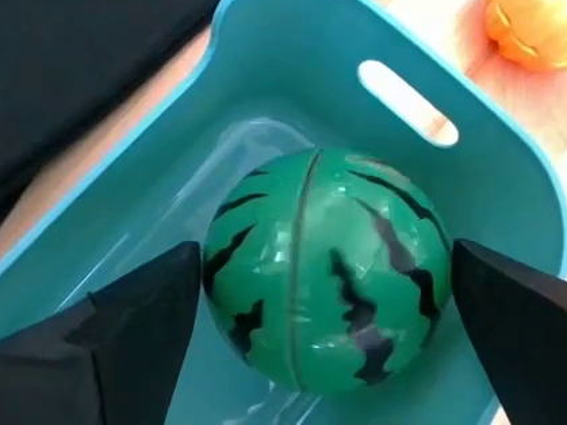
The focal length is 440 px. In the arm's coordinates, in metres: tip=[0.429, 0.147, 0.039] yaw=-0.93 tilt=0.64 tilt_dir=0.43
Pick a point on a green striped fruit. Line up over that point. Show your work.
Green striped fruit: at (325, 267)
Going straight down, the gripper lands at: (323, 259)
Error right in the image: about -0.005 m
Error up in the image: about -0.004 m
Image right, in the arm's axes = (cos(yaw), sin(yaw)) = (cos(-0.93), sin(-0.93)) = (0.598, -0.802)
Image up, in the arm's axes = (-sin(yaw), cos(yaw)) = (0.802, 0.598)
Move = error right * image right + error up * image up = -0.005 * (0.598, -0.802) + (-0.004) * (0.802, 0.598) = (-0.006, 0.002) m
Target = tip + move = (0.429, 0.147) + (-0.006, 0.002) = (0.423, 0.149) m
Distance to move = sqrt((-0.006)^2 + 0.002^2) = 0.006 m
Lined up to begin with (within 0.02 m)? 0.006 < 0.02, so yes
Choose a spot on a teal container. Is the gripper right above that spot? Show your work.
Teal container: at (483, 161)
Going straight down, the gripper lands at: (323, 259)
Error right in the image: about 0.045 m
Error up in the image: about 0.027 m
Image right, in the arm's axes = (cos(yaw), sin(yaw)) = (cos(-0.93), sin(-0.93)) = (0.598, -0.802)
Image up, in the arm's axes = (-sin(yaw), cos(yaw)) = (0.802, 0.598)
Move = error right * image right + error up * image up = 0.045 * (0.598, -0.802) + 0.027 * (0.802, 0.598) = (0.049, -0.020) m
Target = tip + move = (0.429, 0.147) + (0.049, -0.020) = (0.478, 0.127) m
Distance to move = sqrt(0.049^2 + (-0.020)^2) = 0.053 m
Lined up (within 0.02 m)? 0.053 >= 0.02, so no
